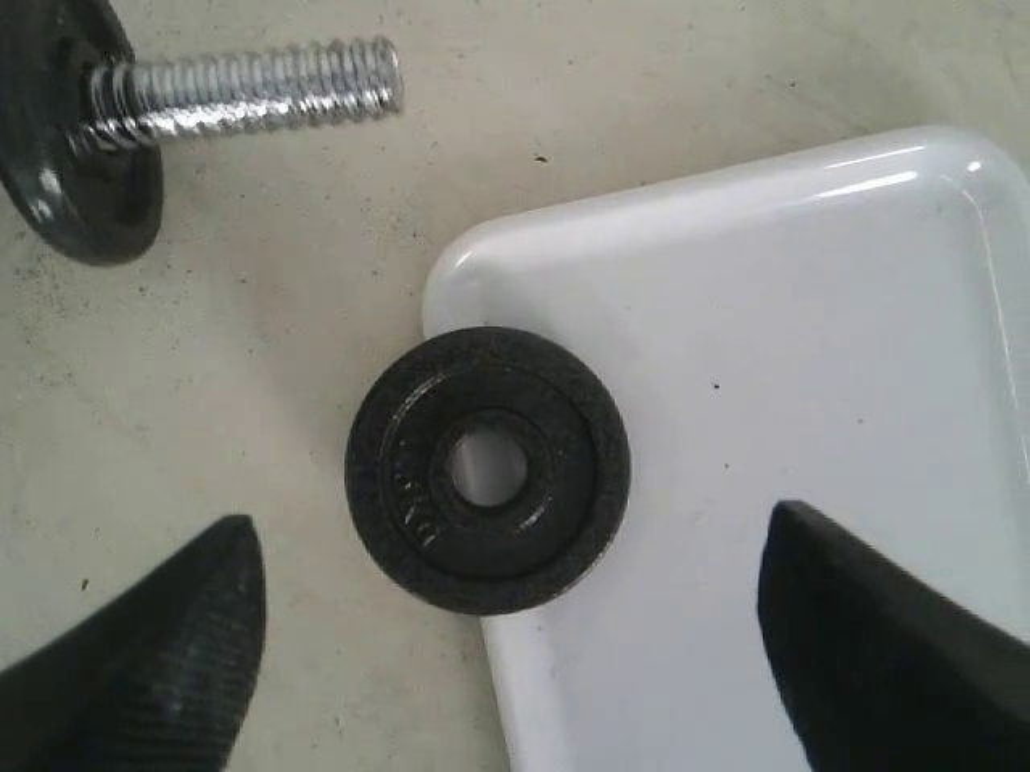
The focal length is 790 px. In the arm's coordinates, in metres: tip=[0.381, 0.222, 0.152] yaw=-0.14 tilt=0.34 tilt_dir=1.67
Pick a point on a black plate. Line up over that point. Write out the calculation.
Black plate: at (486, 470)
Spot straight below the gripper: (536, 442)
Offset right in the image ≈ -0.016 m
Offset up in the image ≈ -0.010 m
Image right, in the arm's axes = (cos(yaw), sin(yaw)) = (cos(-0.14), sin(-0.14)) = (0.990, -0.140)
Image up, in the arm's axes = (-sin(yaw), cos(yaw)) = (0.140, 0.990)
Move = offset right × image right + offset up × image up = -0.016 × (0.990, -0.140) + (-0.010) × (0.140, 0.990) = (-0.017, -0.008) m
Target = tip + move = (0.381, 0.222) + (-0.017, -0.008) = (0.364, 0.214) m
Length of the move = √((-0.017)² + (-0.008)²) = 0.019 m
Lined up already (within 0.02 m)? 0.019 < 0.02, so yes
